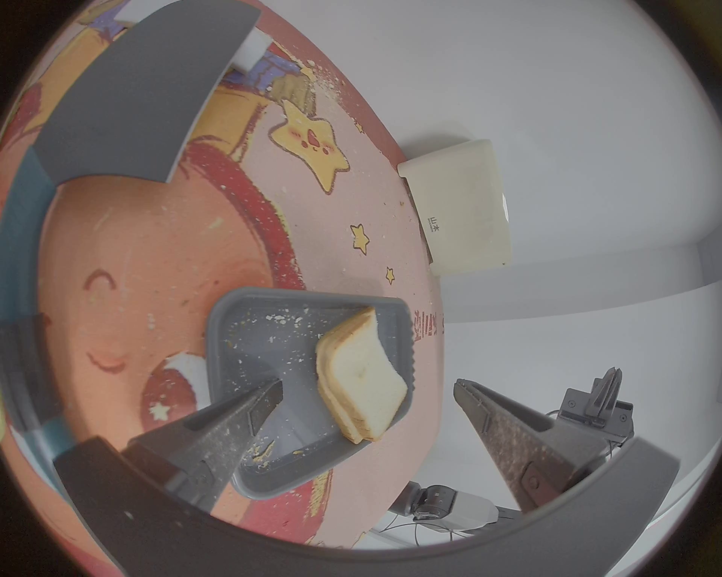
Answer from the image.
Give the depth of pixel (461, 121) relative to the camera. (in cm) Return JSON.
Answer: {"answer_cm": 31.6}
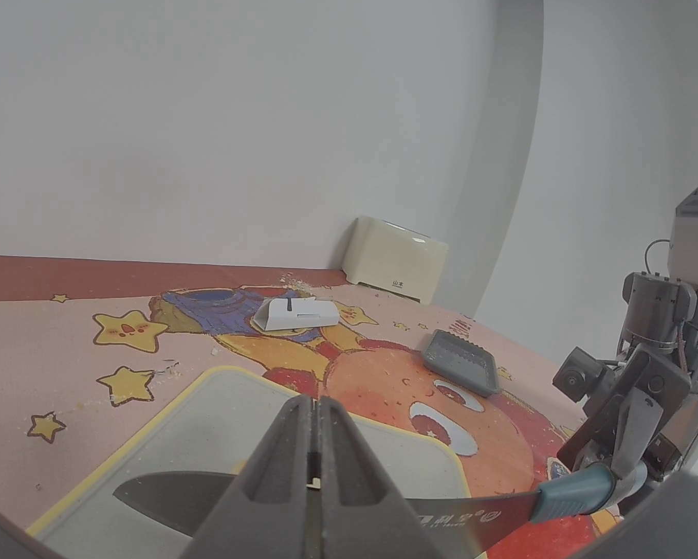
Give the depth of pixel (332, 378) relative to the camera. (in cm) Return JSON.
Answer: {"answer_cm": 23.6}
